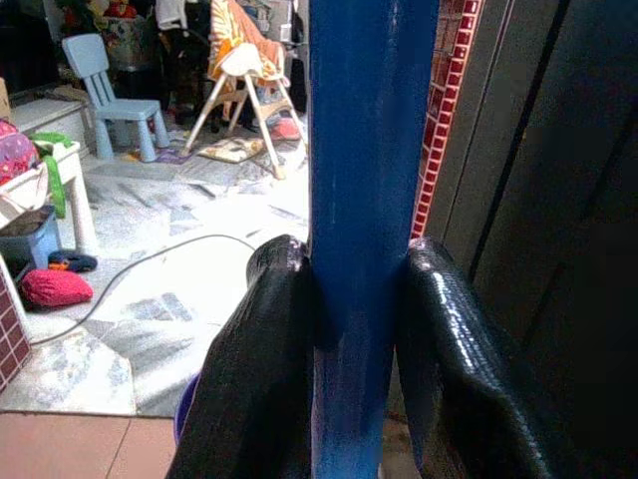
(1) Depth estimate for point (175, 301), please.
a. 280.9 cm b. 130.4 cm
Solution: b. 130.4 cm
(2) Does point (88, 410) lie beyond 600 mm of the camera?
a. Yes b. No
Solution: a. Yes
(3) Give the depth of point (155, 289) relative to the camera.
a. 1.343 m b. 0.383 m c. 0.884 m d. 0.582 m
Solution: a. 1.343 m
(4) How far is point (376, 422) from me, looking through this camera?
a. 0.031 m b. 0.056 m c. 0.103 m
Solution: c. 0.103 m
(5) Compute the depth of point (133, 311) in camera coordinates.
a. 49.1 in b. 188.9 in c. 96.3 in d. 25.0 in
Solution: a. 49.1 in
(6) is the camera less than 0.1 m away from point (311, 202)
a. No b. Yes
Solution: b. Yes
